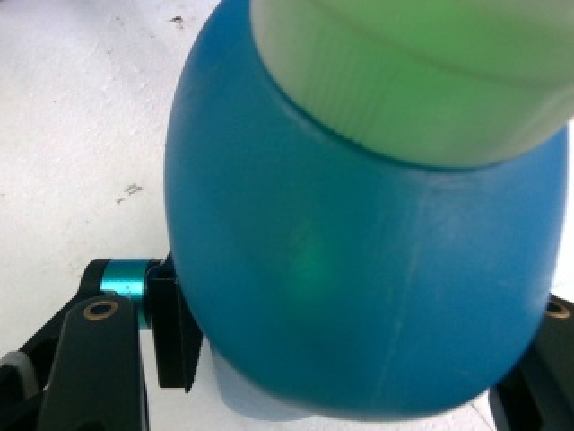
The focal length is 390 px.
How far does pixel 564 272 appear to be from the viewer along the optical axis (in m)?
0.23

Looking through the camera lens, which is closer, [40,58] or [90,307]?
[90,307]

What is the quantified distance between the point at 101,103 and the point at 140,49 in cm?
5.3

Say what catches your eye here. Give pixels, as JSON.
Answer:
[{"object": "blue bottle", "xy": [366, 270]}]

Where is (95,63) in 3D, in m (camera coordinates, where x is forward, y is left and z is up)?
(0.254, 0.130, 0.103)

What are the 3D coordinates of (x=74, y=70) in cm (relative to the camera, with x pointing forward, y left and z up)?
(24.9, 14.2, 9.7)

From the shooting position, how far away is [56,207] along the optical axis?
0.21 meters

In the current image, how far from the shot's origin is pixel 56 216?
0.670 feet

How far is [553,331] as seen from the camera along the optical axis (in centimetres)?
7.0

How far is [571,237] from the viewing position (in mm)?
245

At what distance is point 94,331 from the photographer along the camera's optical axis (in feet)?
0.21

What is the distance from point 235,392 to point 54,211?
137 millimetres

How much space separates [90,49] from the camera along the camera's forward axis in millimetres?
259

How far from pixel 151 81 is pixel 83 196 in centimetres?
9.3

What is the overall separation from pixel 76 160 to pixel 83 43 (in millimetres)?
97

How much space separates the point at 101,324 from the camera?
0.218 feet

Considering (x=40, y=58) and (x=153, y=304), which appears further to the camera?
(x=40, y=58)

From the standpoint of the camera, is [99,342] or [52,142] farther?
[52,142]
